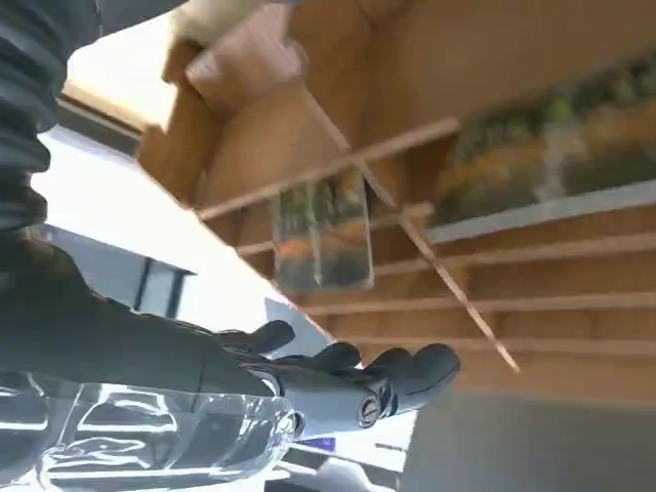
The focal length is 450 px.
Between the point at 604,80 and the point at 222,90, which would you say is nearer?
the point at 604,80

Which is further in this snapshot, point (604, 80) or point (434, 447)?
point (434, 447)

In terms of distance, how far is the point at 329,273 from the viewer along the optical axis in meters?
0.164

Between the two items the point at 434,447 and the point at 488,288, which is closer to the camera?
the point at 488,288

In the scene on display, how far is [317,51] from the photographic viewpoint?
0.130 meters

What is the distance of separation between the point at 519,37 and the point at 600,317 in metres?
0.106

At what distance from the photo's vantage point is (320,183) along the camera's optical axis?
170 millimetres

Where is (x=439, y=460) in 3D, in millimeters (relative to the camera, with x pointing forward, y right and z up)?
(300, 77, -148)

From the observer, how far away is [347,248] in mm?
158

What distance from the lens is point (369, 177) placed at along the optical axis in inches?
5.47

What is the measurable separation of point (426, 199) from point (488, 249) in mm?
28

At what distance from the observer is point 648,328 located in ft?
0.472

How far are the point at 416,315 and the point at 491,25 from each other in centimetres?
13.3

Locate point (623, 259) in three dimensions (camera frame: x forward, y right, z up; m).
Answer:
(0.136, 0.094, -0.004)

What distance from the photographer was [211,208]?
0.192 metres

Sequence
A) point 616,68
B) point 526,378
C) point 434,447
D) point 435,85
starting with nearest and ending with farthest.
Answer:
1. point 616,68
2. point 435,85
3. point 526,378
4. point 434,447

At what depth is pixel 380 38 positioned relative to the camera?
0.474ft

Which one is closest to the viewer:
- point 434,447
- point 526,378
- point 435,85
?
point 435,85

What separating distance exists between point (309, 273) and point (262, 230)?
0.134ft

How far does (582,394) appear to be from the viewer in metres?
0.171

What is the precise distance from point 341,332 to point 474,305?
89 mm

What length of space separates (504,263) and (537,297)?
1.9 centimetres

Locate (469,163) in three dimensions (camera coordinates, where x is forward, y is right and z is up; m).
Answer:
(0.096, 0.031, 0.018)
